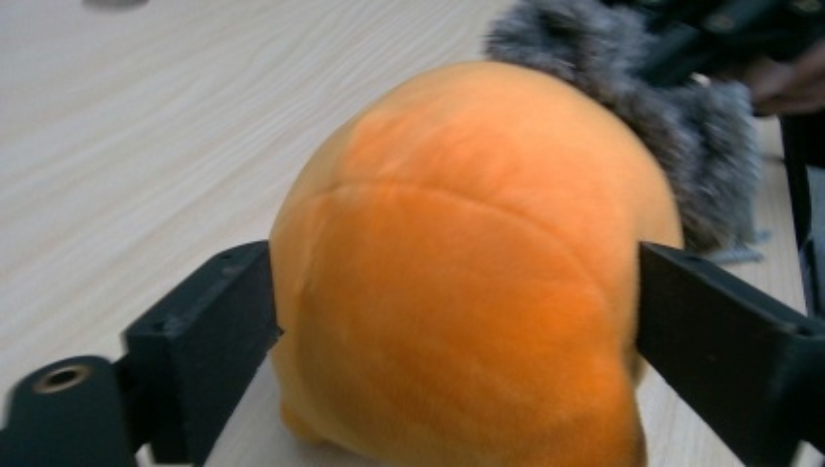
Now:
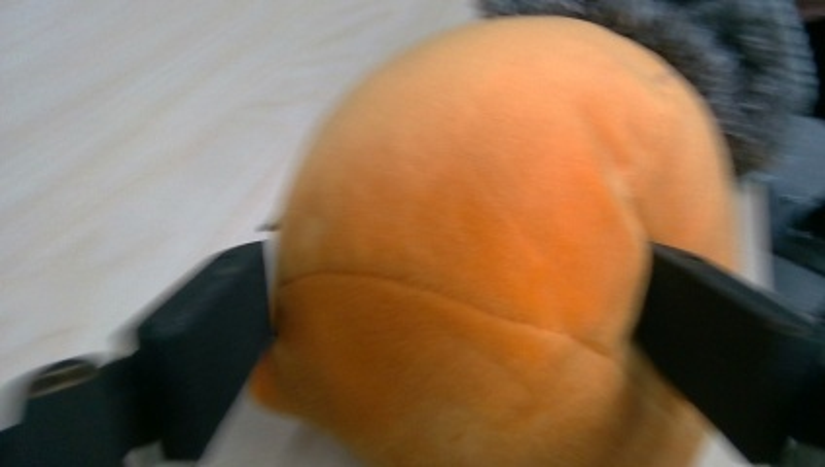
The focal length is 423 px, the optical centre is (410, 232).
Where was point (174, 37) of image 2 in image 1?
[240, 114]
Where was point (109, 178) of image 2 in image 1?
[182, 237]
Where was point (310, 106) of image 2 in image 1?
hidden
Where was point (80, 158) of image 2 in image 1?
[159, 219]
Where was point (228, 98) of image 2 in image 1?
[286, 167]
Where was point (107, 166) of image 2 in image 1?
[181, 226]
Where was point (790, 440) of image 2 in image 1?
on the gripper
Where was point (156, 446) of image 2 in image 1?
on the gripper
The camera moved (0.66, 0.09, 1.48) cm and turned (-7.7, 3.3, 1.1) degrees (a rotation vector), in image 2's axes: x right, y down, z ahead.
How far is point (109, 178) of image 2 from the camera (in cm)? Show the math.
Match in image 1: (182, 237)
Lens distortion: small
Corrected for the turn = (182, 237) rotated by (7.7, -3.3, -1.1) degrees = (147, 184)
Shift in x = 147 - 109 = 38 px
Pixels from centre = 147 - 410 = -263 px
Depth = (focal length * move right - pixels from centre * move ahead) / shift = (423 * 0.66 - (-263) * 1.48) / 38 = (279.18 - (-389.24)) / 38 = 668.42 / 38 = 17.6 cm
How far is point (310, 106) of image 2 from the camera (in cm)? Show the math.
Match in image 1: hidden, so can't triangulate
Depth by eye ≈ 20.9 cm
